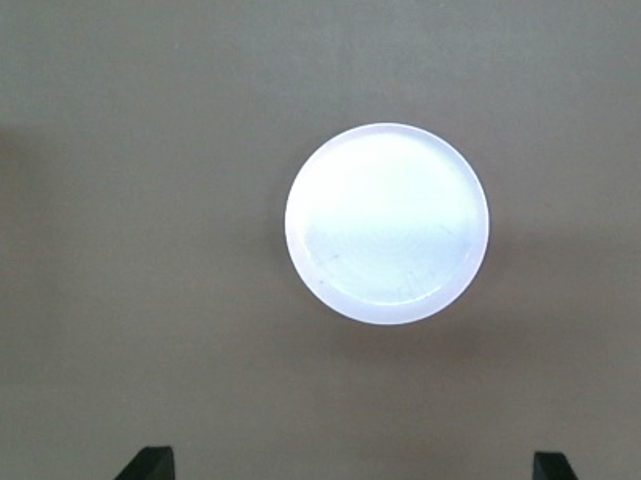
With the gripper opened to 500 mm, will the round white plate @ column 386, row 222 fit between the fingers? True or false? True.
